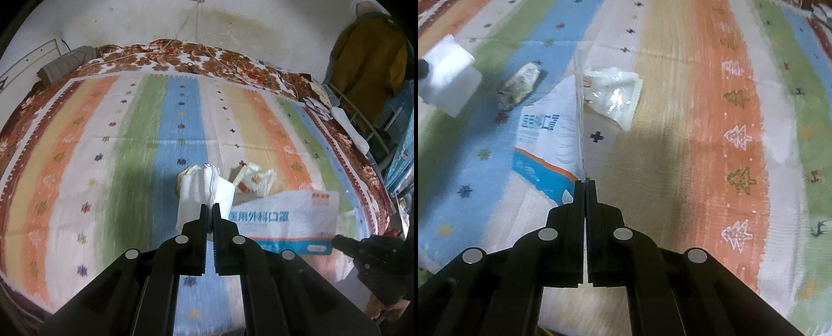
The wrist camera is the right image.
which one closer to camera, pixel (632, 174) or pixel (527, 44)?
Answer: Pixel (632, 174)
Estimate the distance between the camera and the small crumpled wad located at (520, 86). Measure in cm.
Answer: 30.6 cm
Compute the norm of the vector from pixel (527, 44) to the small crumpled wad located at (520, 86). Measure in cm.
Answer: 13.9 cm
